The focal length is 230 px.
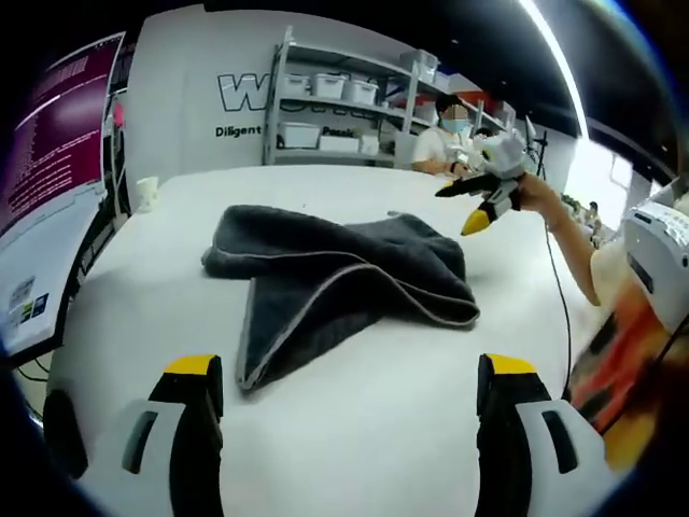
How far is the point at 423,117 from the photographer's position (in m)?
2.601

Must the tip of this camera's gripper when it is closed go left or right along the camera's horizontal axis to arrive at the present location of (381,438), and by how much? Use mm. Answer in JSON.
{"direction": "right", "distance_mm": 28}

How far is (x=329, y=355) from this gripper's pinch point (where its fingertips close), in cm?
8.8

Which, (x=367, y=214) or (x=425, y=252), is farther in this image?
(x=367, y=214)

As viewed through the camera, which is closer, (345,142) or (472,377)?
(472,377)

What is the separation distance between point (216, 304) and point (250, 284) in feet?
0.168

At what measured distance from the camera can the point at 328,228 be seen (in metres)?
0.278

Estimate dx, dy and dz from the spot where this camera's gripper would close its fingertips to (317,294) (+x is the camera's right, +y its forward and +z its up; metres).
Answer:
(-0.027, 0.080, 0.018)

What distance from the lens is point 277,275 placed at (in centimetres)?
28.0

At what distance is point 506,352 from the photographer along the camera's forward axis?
0.693 ft

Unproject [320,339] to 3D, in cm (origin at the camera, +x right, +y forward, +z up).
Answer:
(-2.7, 20.4, -7.6)

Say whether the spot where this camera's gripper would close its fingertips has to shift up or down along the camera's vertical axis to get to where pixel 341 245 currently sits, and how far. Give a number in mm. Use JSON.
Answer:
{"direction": "up", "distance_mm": 66}

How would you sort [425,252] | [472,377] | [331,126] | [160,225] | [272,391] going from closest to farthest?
1. [272,391]
2. [472,377]
3. [425,252]
4. [160,225]
5. [331,126]

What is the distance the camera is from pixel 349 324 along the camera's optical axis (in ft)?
0.739

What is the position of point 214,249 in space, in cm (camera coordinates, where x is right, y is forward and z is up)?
(-18.4, 27.5, 1.2)

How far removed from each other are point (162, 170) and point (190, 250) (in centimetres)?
239.0

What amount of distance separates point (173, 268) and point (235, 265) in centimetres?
11.3

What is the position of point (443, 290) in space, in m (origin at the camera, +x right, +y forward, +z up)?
(0.114, 0.259, -0.039)

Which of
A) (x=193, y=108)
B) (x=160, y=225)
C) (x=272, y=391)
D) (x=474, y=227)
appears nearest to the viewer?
(x=272, y=391)

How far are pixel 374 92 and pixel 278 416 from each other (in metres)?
2.637

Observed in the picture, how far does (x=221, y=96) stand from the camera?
5.684ft

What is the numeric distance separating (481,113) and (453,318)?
404.3 centimetres

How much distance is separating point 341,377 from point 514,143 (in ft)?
1.307

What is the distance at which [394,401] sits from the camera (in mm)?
164

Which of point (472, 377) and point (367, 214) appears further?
point (367, 214)

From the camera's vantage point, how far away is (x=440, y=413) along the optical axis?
153mm

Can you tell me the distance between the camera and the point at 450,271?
0.266 m
